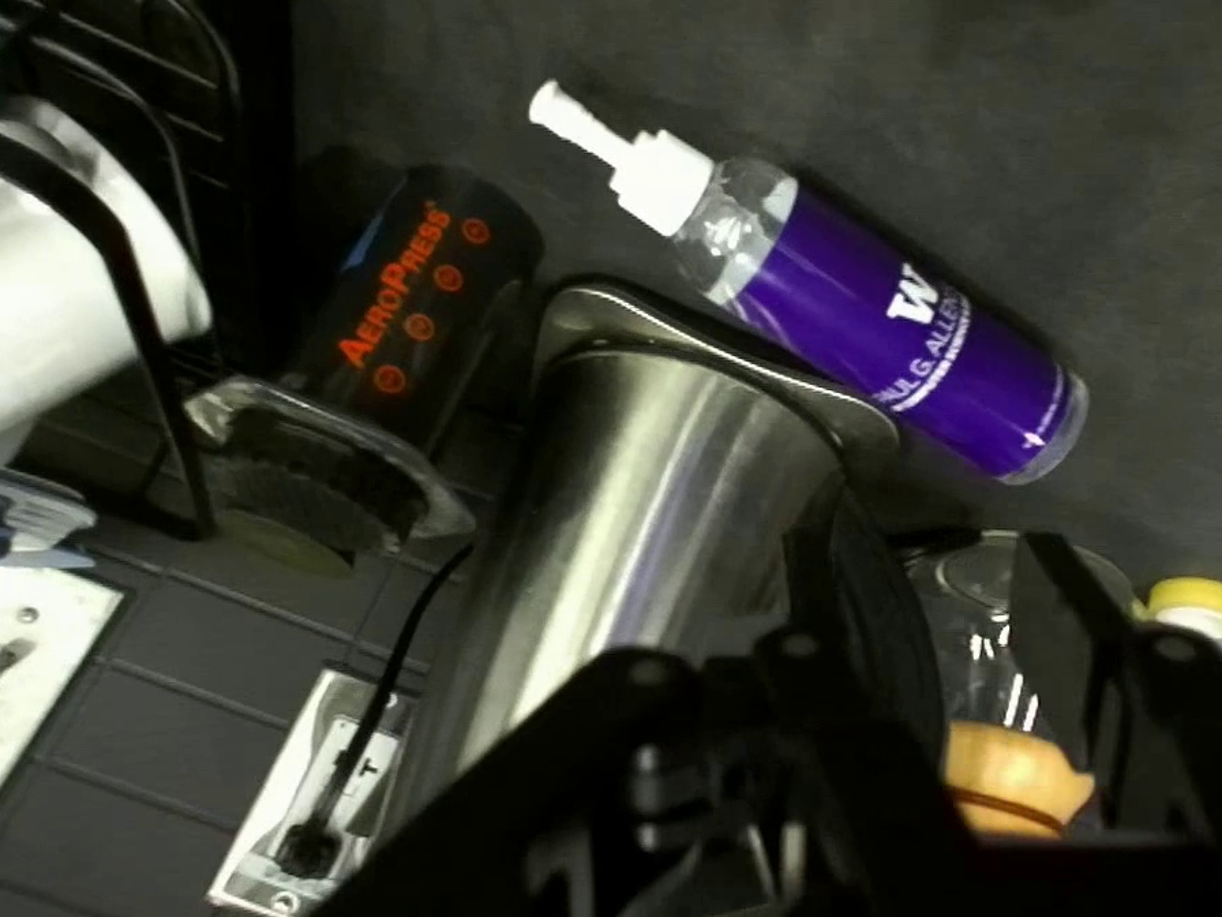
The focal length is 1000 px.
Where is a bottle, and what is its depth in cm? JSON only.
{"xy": [784, 261], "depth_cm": 30.2}
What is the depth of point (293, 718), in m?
0.491
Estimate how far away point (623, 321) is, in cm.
41.6
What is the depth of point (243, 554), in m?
0.517
